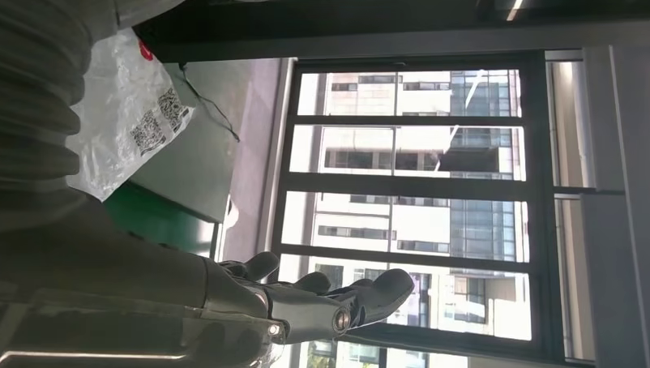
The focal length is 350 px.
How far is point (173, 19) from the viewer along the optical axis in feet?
1.387

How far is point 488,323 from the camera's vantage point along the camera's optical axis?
2540 mm

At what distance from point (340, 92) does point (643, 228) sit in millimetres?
2387

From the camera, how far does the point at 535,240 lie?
2615 millimetres

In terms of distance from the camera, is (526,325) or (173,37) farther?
(526,325)

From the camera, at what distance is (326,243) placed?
9.711 feet

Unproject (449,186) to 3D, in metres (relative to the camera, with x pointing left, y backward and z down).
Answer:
(-1.018, -2.877, 0.017)

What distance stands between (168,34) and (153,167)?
191 millimetres

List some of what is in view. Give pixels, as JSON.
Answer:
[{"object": "package", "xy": [134, 114]}]

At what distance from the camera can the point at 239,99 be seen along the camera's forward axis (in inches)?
31.12

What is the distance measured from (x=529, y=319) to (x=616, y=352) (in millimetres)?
504

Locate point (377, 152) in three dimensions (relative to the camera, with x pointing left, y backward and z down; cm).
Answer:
(-45.6, -308.3, -27.3)

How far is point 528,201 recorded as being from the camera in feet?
8.875

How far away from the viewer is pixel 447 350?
241.7cm

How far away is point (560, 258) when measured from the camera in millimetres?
2514

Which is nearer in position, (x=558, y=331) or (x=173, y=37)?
(x=173, y=37)

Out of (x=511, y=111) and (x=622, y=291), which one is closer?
(x=622, y=291)

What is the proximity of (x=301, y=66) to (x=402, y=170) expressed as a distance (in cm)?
136.1
